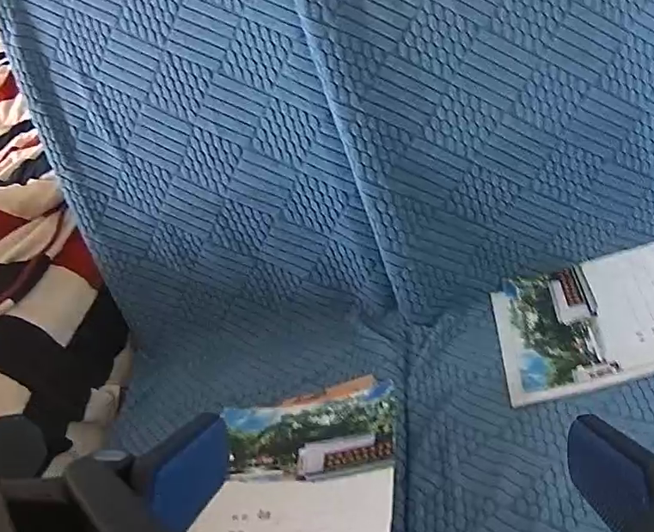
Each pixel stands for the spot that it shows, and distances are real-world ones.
Between the spot at pixel [581, 388] and the spot at pixel [355, 361], the distance is 242 millimetres.
The distance between the lens and the spot at pixel [542, 415] is 524 millimetres.
Checking the spot at pixel [129, 122] against the spot at pixel [435, 6], the farther from the camera turns out to be the spot at pixel [129, 122].
In terms of distance to the camera, between the spot at pixel [581, 388] and the spot at pixel [355, 361] the larger belongs to the spot at pixel [355, 361].
The spot at pixel [576, 310] is at a depth of 610 millimetres.
The z-distance from the camera to the spot at pixel [393, 237] is 639 millimetres.
Between the spot at pixel [576, 310] and the spot at pixel [542, 415], the distance is 137 millimetres.
